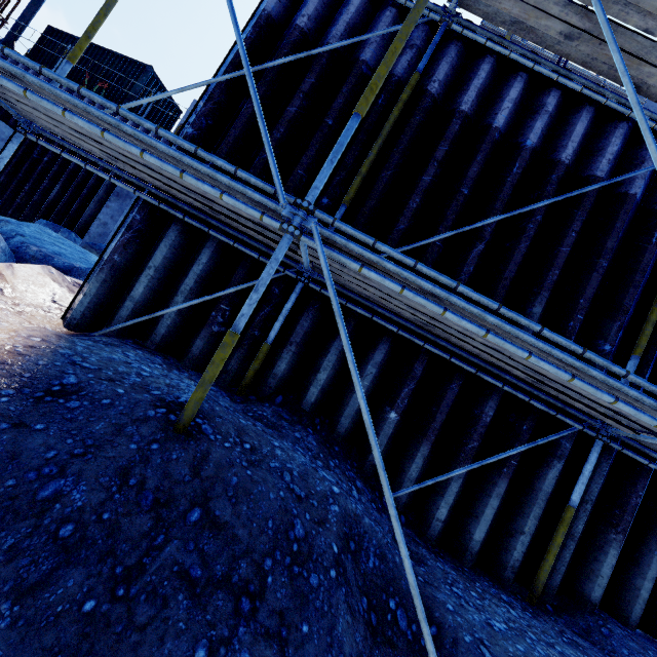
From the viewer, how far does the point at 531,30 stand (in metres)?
4.15

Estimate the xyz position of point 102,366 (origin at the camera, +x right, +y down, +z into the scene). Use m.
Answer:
(-1.84, 0.31, 2.67)

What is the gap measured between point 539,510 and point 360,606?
2818mm

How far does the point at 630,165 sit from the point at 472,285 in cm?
276

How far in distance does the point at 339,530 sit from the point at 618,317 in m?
4.28

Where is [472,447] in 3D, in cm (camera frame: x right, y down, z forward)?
(173, 143, 395)

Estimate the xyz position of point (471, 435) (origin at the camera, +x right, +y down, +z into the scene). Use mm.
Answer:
(1733, 1298, 3975)

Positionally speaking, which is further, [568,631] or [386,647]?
[568,631]

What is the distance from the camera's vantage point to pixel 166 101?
15.5 metres

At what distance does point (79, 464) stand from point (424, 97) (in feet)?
17.6

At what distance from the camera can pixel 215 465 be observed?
7.42 feet

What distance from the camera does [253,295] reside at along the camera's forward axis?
2.42m

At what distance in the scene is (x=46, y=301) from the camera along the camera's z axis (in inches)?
175

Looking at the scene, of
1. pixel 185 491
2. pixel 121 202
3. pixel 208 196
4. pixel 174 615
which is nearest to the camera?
pixel 174 615

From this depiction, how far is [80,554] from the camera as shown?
1.57 meters

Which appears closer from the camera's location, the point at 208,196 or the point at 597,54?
the point at 208,196

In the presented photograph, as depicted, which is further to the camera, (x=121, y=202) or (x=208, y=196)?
(x=121, y=202)

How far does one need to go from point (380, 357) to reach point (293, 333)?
43.9 inches

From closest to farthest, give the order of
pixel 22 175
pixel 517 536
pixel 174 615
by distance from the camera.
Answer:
pixel 174 615 < pixel 517 536 < pixel 22 175

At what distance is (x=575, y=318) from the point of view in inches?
163

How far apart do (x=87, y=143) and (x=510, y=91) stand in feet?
17.4

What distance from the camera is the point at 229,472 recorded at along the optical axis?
2277 mm

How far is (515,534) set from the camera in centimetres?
390
